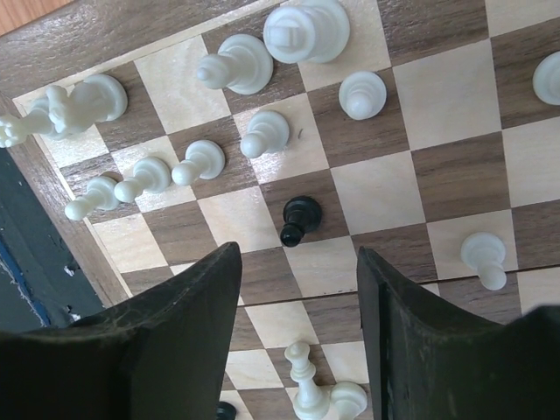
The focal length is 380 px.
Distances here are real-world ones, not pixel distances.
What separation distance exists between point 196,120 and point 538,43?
4.74 inches

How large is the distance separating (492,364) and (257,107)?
0.390 ft

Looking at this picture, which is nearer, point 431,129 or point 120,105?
point 431,129

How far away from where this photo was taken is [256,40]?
0.412 feet

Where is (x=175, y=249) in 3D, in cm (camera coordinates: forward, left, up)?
(18.3, 4.9, -1.9)

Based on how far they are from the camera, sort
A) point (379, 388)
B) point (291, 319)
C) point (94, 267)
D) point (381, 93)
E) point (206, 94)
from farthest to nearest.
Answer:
1. point (94, 267)
2. point (291, 319)
3. point (206, 94)
4. point (381, 93)
5. point (379, 388)

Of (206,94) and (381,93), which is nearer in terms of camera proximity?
(381,93)

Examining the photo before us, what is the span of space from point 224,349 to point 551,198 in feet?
0.404

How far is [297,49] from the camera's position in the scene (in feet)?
0.298

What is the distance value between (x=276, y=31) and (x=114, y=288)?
0.171 meters

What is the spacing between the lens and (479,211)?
13.4 cm

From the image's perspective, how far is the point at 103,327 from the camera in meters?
0.074

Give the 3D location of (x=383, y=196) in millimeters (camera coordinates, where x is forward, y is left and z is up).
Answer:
(142, -40, 5)

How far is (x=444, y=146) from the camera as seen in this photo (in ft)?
0.419

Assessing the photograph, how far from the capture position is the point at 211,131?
0.494 feet

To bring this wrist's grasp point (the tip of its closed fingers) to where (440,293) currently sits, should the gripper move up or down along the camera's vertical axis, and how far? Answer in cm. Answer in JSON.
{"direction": "down", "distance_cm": 1.8}

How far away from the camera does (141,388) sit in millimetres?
64

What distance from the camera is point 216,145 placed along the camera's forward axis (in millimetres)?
150

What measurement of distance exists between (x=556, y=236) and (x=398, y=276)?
0.243ft

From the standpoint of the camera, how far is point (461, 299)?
15.3 centimetres

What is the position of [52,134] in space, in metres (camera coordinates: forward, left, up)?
(0.163, 0.094, 0.032)

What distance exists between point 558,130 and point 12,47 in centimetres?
20.7

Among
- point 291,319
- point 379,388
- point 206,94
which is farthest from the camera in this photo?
point 291,319

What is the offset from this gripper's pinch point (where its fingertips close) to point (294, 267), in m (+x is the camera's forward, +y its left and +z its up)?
(0.020, 0.000, -0.009)

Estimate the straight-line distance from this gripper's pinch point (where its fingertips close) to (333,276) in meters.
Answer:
0.026

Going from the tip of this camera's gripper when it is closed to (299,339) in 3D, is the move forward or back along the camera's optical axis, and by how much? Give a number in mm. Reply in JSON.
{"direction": "forward", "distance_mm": 39}

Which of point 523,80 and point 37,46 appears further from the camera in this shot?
point 37,46
